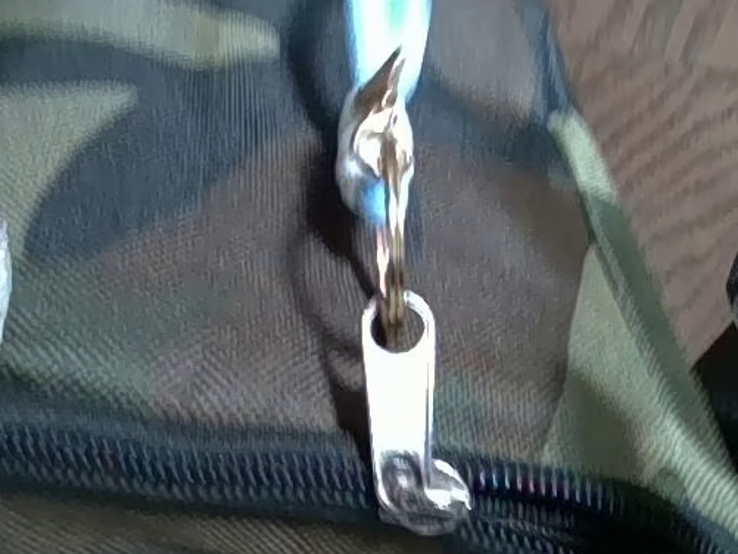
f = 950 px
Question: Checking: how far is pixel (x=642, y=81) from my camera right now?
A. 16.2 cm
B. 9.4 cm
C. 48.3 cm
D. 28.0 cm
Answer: D.

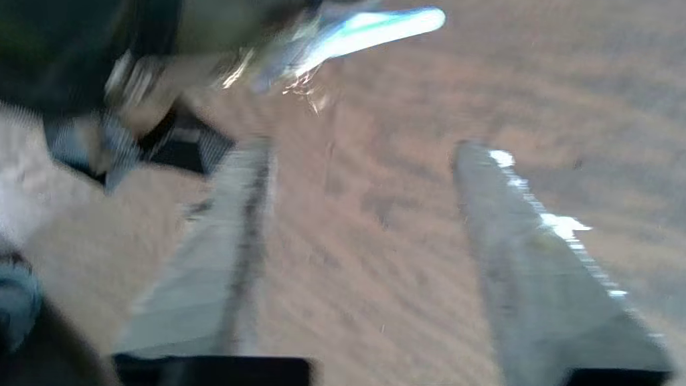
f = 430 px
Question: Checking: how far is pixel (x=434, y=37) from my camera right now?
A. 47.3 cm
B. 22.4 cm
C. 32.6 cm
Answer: B.

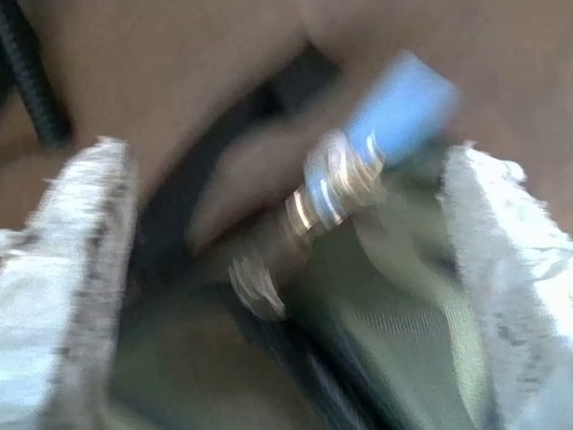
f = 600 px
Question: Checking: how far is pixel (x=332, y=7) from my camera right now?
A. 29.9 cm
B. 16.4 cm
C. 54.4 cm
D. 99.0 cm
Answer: A.

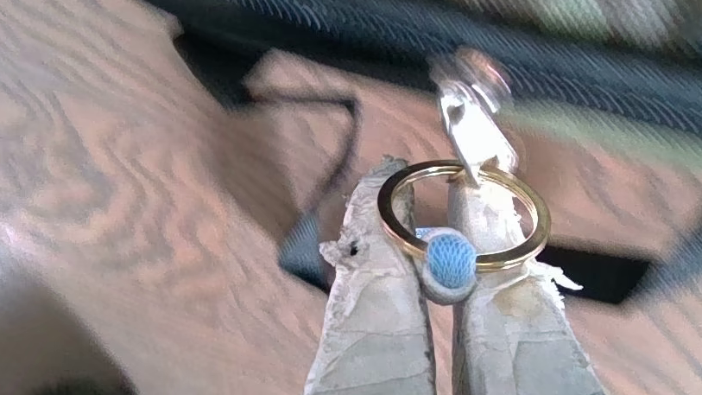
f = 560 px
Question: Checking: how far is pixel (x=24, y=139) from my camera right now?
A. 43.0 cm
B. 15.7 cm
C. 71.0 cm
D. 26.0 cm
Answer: A.

